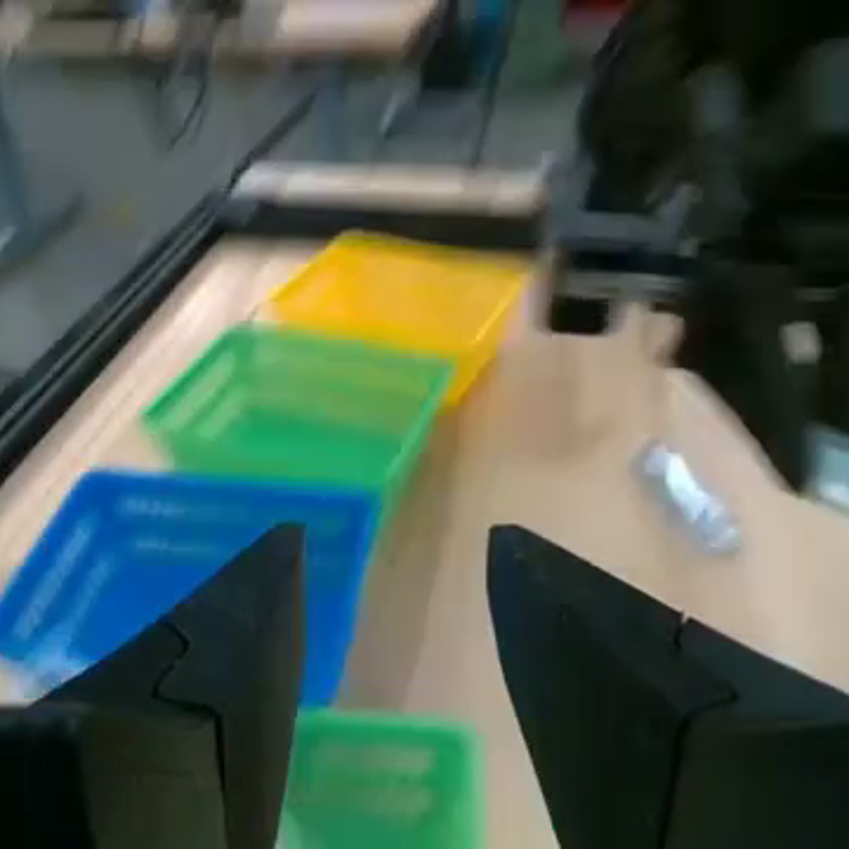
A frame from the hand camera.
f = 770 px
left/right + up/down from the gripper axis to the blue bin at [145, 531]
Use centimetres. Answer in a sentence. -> In the gripper's own frame, pointing the fingers straight at the blue bin at [145, 531] calls for a shift of 10.9cm left and 13.0cm down.
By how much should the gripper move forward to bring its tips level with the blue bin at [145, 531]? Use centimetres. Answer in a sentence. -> Ignoring sideways offset, the blue bin at [145, 531] is ahead of the fingertips along the tool axis by 26.0cm.
